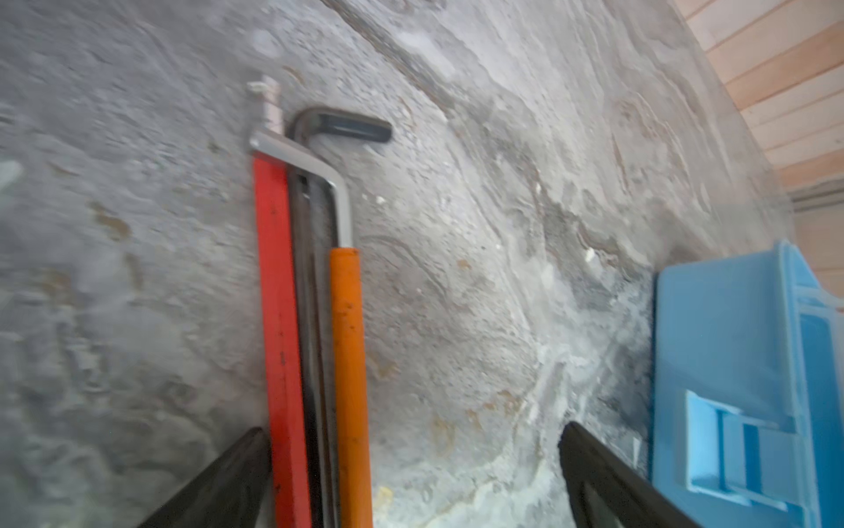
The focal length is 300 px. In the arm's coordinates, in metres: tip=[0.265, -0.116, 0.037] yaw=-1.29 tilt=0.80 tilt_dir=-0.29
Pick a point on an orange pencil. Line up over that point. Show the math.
Orange pencil: pixel (350, 366)
Spot straight below the gripper: (375, 419)
Gap right in the picture ~ -0.014 m
Gap up in the picture ~ 0.021 m
Picture right, in the arm's axes = (cos(yaw), sin(yaw)) = (cos(-1.29), sin(-1.29)) = (0.277, -0.961)
Picture up, in the arm's axes = (-sin(yaw), cos(yaw)) = (0.961, 0.277)
Move = gap right * picture right + gap up * picture up = -0.014 * (0.277, -0.961) + 0.021 * (0.961, 0.277) = (0.016, 0.019) m
New position = tip + move = (0.265, -0.116) + (0.016, 0.019) = (0.281, -0.097) m
Length of the move = sqrt(0.016**2 + 0.019**2) = 0.025 m
Lined up to begin with (within 0.02 m)? 0.025 >= 0.02, so no
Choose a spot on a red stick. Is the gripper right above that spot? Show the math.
Red stick: pixel (275, 320)
Spot straight below the gripper: (375, 419)
Gap right in the picture ~ -0.039 m
Gap up in the picture ~ 0.036 m
Picture right, in the arm's axes = (cos(yaw), sin(yaw)) = (cos(-1.29), sin(-1.29)) = (0.277, -0.961)
Picture up, in the arm's axes = (-sin(yaw), cos(yaw)) = (0.961, 0.277)
Move = gap right * picture right + gap up * picture up = -0.039 * (0.277, -0.961) + 0.036 * (0.961, 0.277) = (0.024, 0.047) m
New position = tip + move = (0.265, -0.116) + (0.024, 0.047) = (0.289, -0.069) m
Length of the move = sqrt(0.024**2 + 0.047**2) = 0.053 m
Lined up (within 0.02 m)? 0.053 >= 0.02, so no
